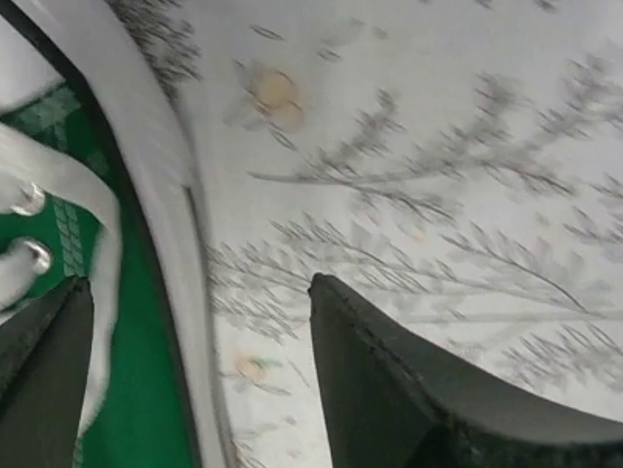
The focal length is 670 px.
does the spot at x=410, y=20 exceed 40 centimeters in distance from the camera no
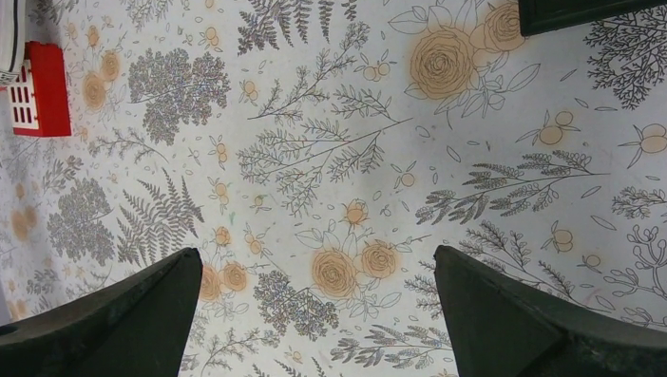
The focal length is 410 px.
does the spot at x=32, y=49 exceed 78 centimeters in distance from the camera no
